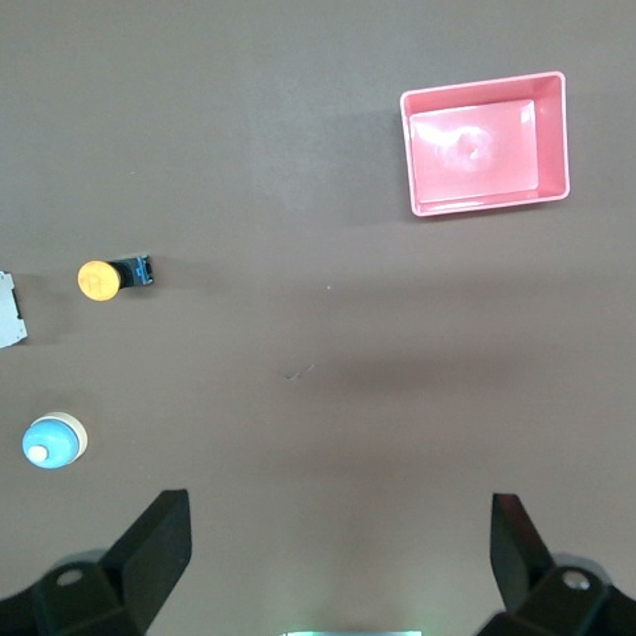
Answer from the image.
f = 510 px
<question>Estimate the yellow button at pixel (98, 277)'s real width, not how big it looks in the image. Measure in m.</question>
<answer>around 0.039 m</answer>
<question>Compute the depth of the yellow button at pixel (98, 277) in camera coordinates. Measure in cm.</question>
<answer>around 48.2 cm</answer>
